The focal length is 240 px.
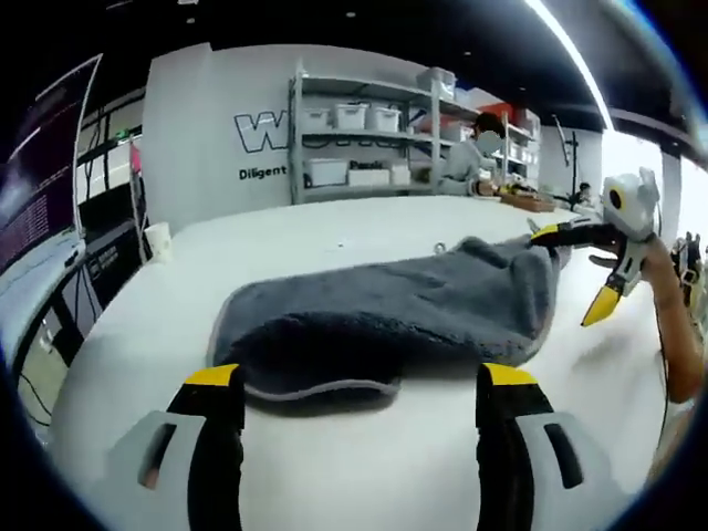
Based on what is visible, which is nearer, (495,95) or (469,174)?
(469,174)

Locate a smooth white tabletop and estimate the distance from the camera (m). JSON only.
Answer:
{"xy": [365, 464], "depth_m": 0.104}

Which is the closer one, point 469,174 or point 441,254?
point 441,254

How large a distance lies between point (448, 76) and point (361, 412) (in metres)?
3.283

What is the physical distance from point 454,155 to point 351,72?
1961 millimetres

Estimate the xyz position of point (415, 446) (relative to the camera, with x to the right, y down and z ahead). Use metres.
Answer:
(0.036, 0.116, 0.114)

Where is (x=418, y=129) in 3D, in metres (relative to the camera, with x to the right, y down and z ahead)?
(0.812, -1.822, 2.727)

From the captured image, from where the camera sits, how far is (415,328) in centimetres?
16.6

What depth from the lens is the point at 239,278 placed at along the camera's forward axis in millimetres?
338

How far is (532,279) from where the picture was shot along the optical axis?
239 millimetres

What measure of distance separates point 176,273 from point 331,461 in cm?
43.3

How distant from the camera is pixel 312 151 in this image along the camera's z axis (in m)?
2.412

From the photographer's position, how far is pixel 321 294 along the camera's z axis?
0.282 metres

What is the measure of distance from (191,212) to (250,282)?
2.443 m

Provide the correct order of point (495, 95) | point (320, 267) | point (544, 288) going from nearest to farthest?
point (544, 288) < point (320, 267) < point (495, 95)

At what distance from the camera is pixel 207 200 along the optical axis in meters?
2.094

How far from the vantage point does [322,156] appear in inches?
97.78

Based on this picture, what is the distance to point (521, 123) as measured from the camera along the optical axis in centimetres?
338.5
